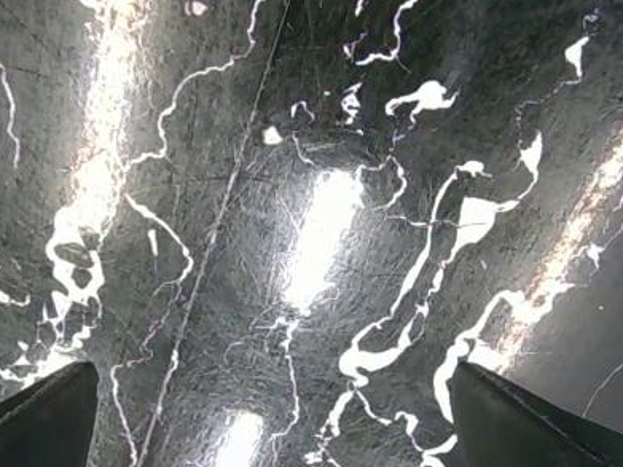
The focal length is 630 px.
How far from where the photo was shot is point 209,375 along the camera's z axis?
0.271 m

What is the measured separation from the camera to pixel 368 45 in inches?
8.40

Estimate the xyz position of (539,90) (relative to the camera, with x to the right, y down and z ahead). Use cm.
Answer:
(7.5, -4.7, 21.5)

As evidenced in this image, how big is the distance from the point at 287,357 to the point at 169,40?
0.133 metres

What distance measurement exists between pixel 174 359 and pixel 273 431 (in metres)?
0.057

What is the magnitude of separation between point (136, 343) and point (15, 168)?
8.8 cm

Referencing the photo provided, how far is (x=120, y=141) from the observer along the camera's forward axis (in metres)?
0.233

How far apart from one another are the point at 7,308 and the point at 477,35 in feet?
0.716

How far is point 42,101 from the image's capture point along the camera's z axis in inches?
9.02

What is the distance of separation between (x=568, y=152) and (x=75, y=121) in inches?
6.92

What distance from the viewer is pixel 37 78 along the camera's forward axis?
8.90 inches

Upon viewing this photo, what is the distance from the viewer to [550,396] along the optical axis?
261 mm

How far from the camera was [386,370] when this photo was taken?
0.263 m

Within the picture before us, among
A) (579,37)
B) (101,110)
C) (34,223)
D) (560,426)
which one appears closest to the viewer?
(560,426)

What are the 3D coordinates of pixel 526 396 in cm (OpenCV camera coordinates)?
(4.1, 3.1, 11.9)

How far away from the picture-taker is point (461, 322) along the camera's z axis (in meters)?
0.250

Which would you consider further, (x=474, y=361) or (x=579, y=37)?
(x=474, y=361)

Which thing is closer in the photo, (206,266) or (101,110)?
(101,110)

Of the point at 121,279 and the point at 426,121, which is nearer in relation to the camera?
the point at 426,121

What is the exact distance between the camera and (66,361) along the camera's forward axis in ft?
0.903

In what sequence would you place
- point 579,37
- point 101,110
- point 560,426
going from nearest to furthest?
1. point 560,426
2. point 579,37
3. point 101,110

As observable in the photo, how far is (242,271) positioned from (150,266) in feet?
0.126

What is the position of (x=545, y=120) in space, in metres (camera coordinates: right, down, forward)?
(0.078, -0.038, 0.218)
